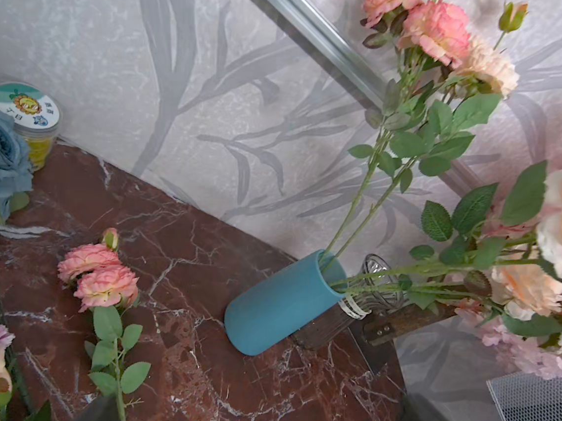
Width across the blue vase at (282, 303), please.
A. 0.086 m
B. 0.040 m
A
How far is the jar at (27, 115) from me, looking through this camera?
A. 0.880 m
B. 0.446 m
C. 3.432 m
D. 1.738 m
B
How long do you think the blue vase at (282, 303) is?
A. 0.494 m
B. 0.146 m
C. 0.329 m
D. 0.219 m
D
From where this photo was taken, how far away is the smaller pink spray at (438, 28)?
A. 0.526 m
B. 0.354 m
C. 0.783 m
B
